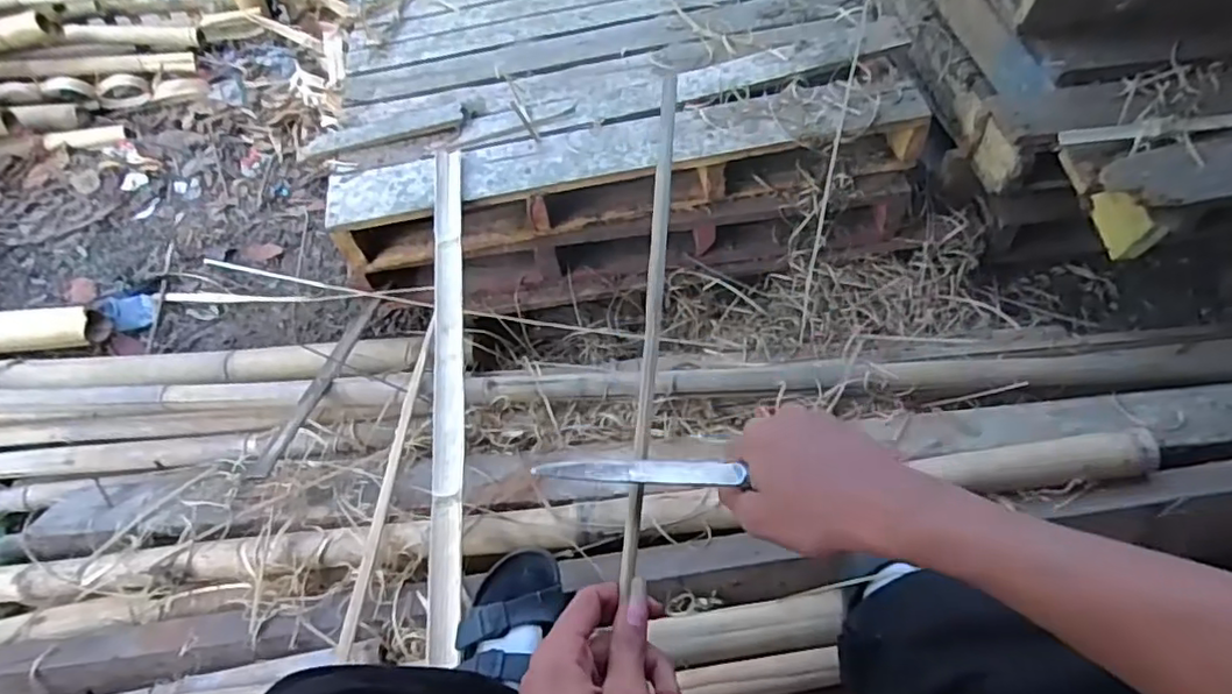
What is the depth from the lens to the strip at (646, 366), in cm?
45.3
